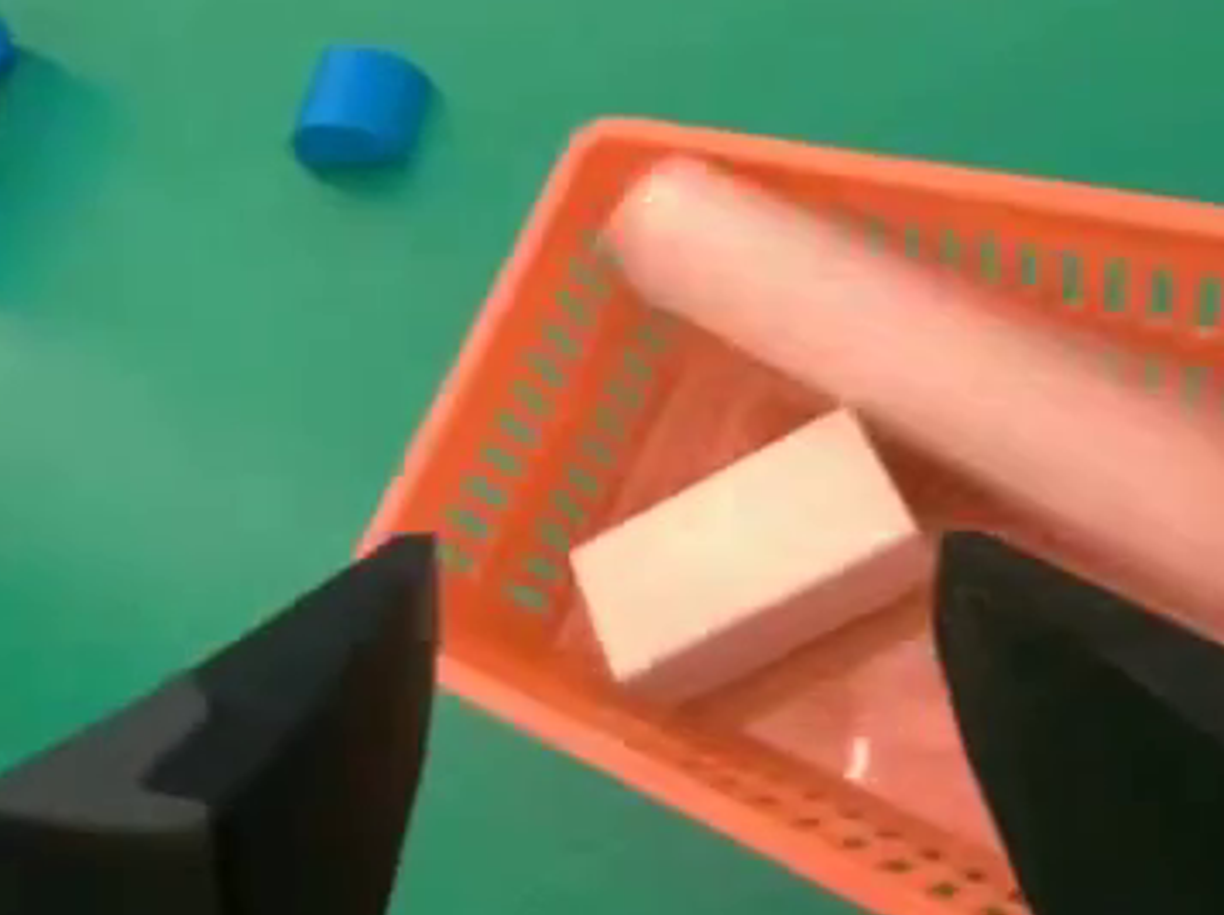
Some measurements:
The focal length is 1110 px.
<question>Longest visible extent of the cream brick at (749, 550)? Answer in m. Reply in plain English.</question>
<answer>The object referred to as the cream brick at (749, 550) is roughly 0.059 meters long.</answer>
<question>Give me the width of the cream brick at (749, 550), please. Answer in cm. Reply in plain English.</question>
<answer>From the image, the width of the cream brick at (749, 550) is estimated at 3.3 centimeters.</answer>
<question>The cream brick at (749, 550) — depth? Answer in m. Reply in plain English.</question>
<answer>The estimated depth of the cream brick at (749, 550) from the camera is 0.195 meters.</answer>
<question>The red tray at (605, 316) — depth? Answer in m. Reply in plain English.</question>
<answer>From the lens, the red tray at (605, 316) is about 0.230 meters away.</answer>
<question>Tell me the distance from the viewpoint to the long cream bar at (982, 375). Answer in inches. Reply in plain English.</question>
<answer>The long cream bar at (982, 375) is at a depth of 7.5 inches.</answer>
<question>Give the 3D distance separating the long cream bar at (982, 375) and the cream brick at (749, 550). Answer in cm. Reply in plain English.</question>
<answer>Measured point to point, the long cream bar at (982, 375) and the cream brick at (749, 550) are 5.1 centimeters apart.</answer>
